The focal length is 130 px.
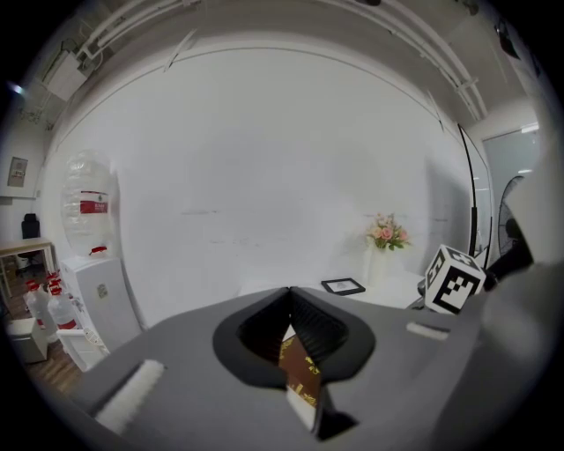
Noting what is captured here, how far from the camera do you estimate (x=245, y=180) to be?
1.564 feet

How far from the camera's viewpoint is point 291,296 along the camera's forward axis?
9.9 cm

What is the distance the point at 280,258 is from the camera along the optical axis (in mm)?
508

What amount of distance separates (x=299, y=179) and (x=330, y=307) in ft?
1.591

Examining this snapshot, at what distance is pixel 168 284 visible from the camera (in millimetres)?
450

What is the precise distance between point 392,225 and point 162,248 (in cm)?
92.5

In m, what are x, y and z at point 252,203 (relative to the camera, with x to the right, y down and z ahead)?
(-0.115, -0.078, 0.485)

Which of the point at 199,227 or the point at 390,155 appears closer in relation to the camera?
the point at 199,227

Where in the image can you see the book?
[301,369]

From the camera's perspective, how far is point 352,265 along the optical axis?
549mm

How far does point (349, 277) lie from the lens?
1.811 feet

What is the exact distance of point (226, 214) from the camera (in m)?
0.477

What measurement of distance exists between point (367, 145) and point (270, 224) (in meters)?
0.591

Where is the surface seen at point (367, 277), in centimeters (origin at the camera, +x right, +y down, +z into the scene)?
(39.7, 25.7, 54.0)

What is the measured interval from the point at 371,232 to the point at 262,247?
0.413 metres

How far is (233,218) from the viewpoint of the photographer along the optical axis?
48.1cm

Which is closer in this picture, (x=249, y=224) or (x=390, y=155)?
(x=249, y=224)
